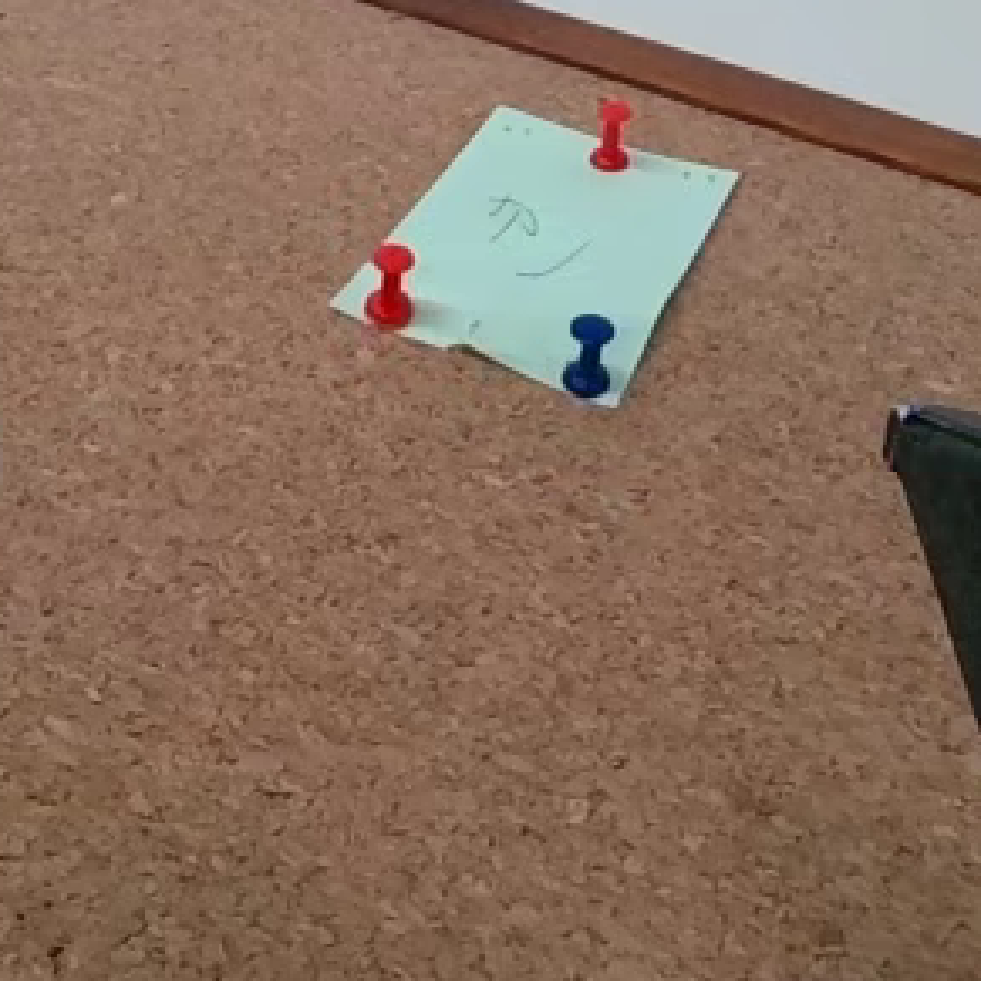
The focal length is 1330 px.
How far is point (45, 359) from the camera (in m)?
0.223
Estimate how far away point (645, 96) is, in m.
0.297
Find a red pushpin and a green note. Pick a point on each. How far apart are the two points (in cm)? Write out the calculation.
Red pushpin: at (389, 305), depth ≈ 23.0 cm
Green note: at (534, 237), depth ≈ 25.0 cm
Difference across the image ≈ 3.1 cm
Depth difference = 25.0 - 23.0 = 2.0 cm
Distance = sqrt(difference across the image^2 + depth difference^2) = sqrt(3.1^2 + 2.0^2) = 3.7 cm
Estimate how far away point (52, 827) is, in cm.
15.9
